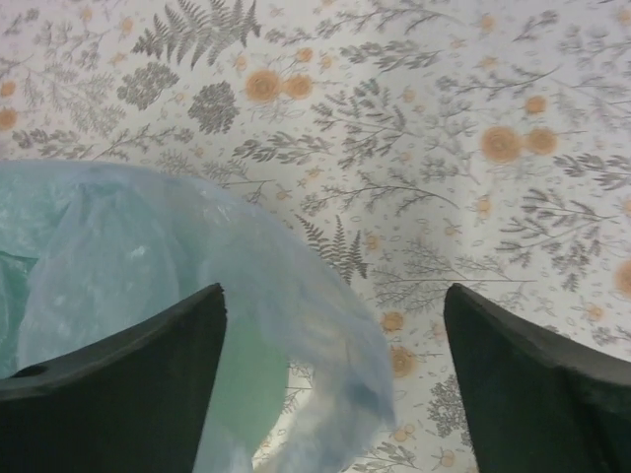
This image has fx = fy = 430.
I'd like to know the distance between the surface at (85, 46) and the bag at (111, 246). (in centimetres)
46.5

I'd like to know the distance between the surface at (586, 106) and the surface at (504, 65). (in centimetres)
9.2

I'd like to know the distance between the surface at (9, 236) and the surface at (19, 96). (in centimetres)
41.1

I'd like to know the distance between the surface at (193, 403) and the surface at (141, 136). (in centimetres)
43.8

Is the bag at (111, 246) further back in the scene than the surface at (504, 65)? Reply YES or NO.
NO

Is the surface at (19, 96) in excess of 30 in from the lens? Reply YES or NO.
NO

